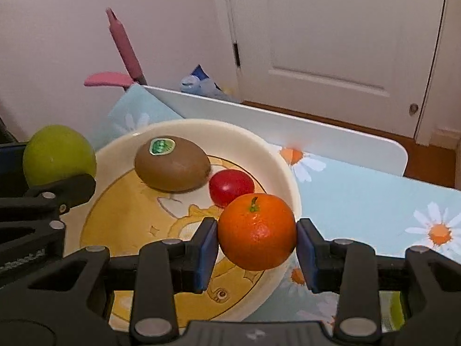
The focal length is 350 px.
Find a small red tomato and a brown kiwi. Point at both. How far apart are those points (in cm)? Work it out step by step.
Small red tomato: pixel (230, 183), depth ≈ 26.5 cm
Brown kiwi: pixel (168, 162), depth ≈ 27.3 cm
Difference in the image plane ≈ 5.3 cm
Depth difference = 27.3 − 26.5 = 0.8 cm
Distance = √(difference in the image plane² + depth difference²) = √(5.3² + 0.8²) = 5.4 cm
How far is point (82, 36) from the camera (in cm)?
76.5
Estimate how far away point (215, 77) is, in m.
1.426
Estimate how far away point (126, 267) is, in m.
0.087
